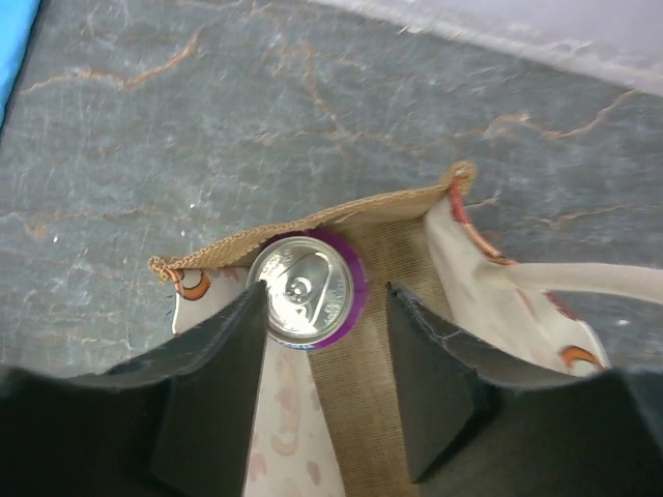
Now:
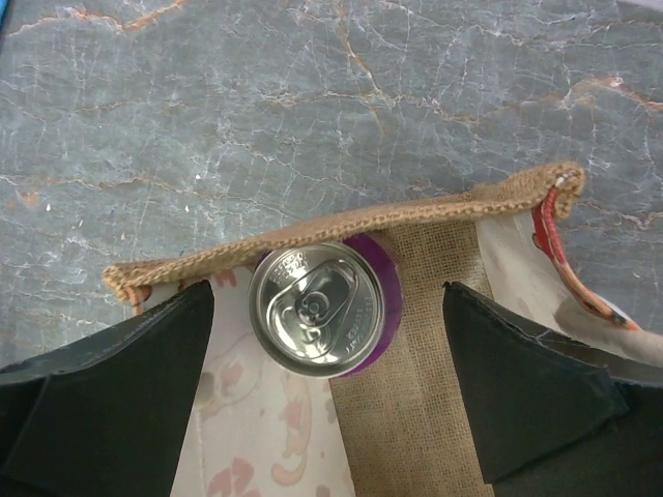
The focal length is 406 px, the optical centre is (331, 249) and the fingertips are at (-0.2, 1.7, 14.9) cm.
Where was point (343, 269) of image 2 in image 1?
[320, 260]
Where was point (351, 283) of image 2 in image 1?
[326, 270]
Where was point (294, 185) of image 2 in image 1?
[275, 209]
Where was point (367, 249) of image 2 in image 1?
[338, 244]
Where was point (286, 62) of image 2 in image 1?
[265, 108]
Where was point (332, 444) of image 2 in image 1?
[317, 428]
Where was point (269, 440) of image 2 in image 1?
[265, 413]
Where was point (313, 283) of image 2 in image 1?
[298, 270]
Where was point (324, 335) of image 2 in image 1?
[307, 311]
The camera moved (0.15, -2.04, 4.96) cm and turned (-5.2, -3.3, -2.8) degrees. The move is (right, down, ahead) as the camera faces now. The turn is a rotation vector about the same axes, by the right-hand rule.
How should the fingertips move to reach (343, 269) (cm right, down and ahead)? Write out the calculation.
In image 1: (320, 260)
Lens distortion: small
With the camera's turn undone = (320, 260) rotated by (5.2, 3.3, 2.8) degrees = (344, 223)
Shift in y = 223 - 269 = -46 px
Pixels from centre = 223 - 249 = -26 px
Depth = (focal length × move down - pixels from centre × move ahead) / shift = (406 × (-2.04) - (-26) × 4.96) / (-46) = (-828.24 - (-128.96)) / (-46) = -699.28 / (-46) = 15.2 cm
Right of the camera = (x - centre x) × depth / focal length = (343 - 331) × 15.2 / 406 = 0.4 cm
Down from the camera = (y - centre y) × depth / focal length = (269 - 249) × 15.2 / 406 = 0.7 cm
From the fingertips = (right, down, depth) - fingertips = (0.4, 0.7, 15.2) - (-0.2, 1.7, 14.9) = (0.6, -1.0, 0.3) cm
Is that point where the fingertips would close? maybe
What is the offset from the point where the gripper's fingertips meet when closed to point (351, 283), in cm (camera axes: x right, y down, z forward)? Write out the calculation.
In image 1: (326, 270)
Lens distortion: small
With the camera's turn undone = (326, 270) rotated by (5.2, 3.3, 2.8) degrees = (349, 233)
Shift in y = 233 - 283 = -50 px
Pixels from centre = 233 - 249 = -16 px
Depth = (focal length × move down - pixels from centre × move ahead) / shift = (406 × (-2.04) - (-16) × 4.96) / (-50) = (-828.24 - (-79.36)) / (-50) = -748.88 / (-50) = 15.0 cm
Right of the camera = (x - centre x) × depth / focal length = (351 - 331) × 15.0 / 406 = 0.7 cm
Down from the camera = (y - centre y) × depth / focal length = (283 - 249) × 15.0 / 406 = 1.3 cm
From the fingertips = (right, down, depth) - fingertips = (0.7, 1.3, 15.0) - (-0.2, 1.7, 14.9) = (0.9, -0.4, 0.1) cm
Is that point where the fingertips would close? yes
